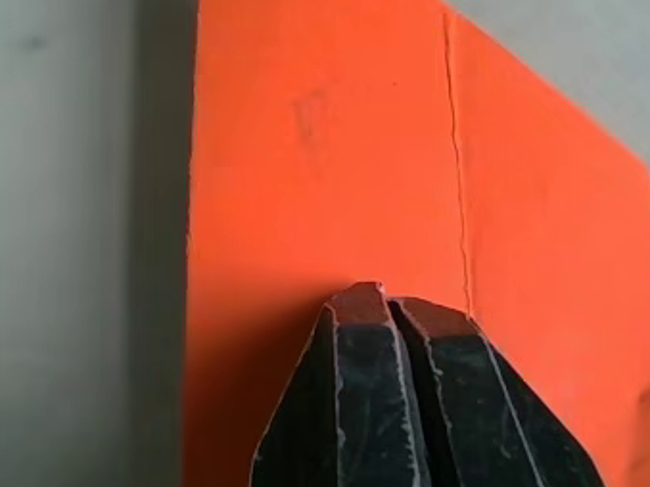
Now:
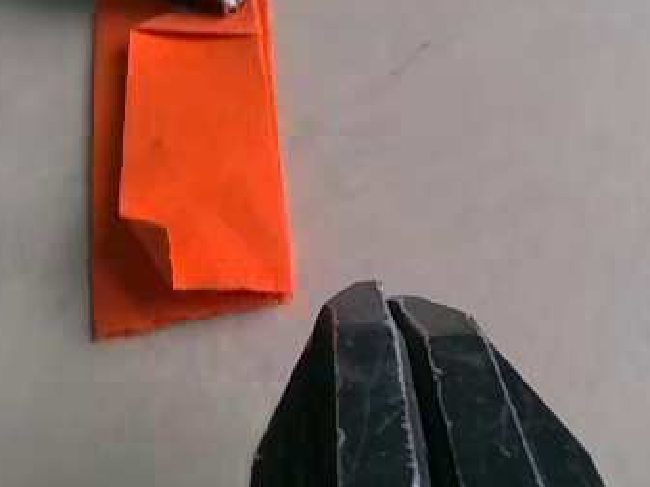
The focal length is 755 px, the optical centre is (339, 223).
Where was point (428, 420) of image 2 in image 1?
on the gripper
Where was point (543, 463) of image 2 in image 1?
on the gripper
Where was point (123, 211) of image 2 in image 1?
moved
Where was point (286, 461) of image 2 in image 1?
on the gripper
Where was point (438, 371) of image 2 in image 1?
on the gripper
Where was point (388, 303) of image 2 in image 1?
on the gripper
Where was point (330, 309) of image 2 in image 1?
on the gripper
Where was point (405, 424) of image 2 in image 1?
on the gripper
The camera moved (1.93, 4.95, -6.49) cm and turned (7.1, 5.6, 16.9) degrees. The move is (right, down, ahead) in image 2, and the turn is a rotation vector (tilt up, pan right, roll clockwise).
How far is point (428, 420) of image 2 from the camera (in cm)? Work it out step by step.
Match in image 1: it moves with the camera, so can't triangulate
Depth: about 6.8 cm
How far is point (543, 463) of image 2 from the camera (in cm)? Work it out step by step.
Match in image 1: it moves with the camera, so can't triangulate
Depth: about 6.5 cm
